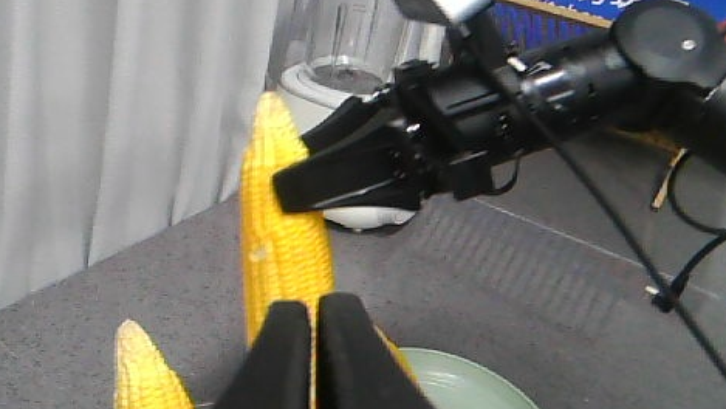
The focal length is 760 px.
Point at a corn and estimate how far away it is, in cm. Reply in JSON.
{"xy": [154, 406], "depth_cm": 41.6}
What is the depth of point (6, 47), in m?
0.62
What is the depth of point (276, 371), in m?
0.09
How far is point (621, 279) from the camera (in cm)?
99.3
